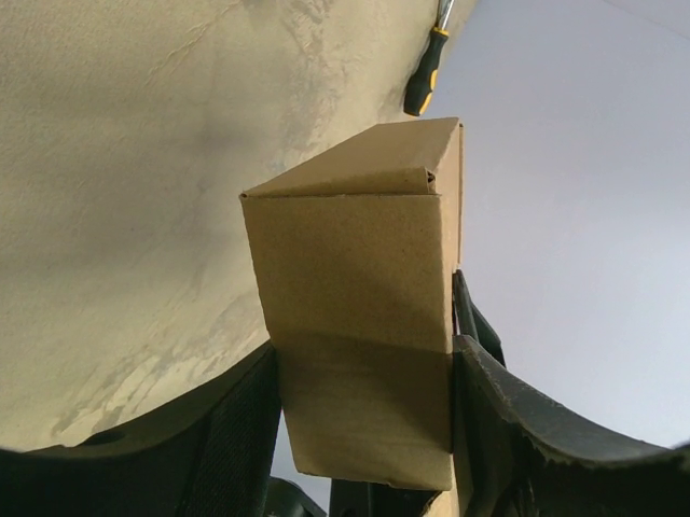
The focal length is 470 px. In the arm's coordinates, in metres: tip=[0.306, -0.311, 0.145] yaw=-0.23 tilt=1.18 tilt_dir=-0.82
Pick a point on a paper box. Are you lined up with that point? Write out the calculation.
Paper box: at (354, 220)
Where the gripper would land, going straight down: (33, 160)
Gap right in the image ≈ 0.021 m
Gap up in the image ≈ 0.045 m (measured in the arm's xy plane; from this camera angle, the point appears below the landing spot)
Image right, in the arm's axes = (cos(yaw), sin(yaw)) = (cos(-0.23), sin(-0.23)) = (0.974, -0.228)
Image up, in the arm's axes = (-sin(yaw), cos(yaw)) = (0.228, 0.974)
Move = gap right · image right + gap up · image up = 0.021 · (0.974, -0.228) + 0.045 · (0.228, 0.974) = (0.031, 0.039) m
Target = tip + move = (0.306, -0.311) + (0.031, 0.039) = (0.337, -0.272) m
Length of the move = √(0.031² + 0.039²) = 0.050 m
Lined up (within 0.02 m)? 0.050 ≥ 0.02, so no
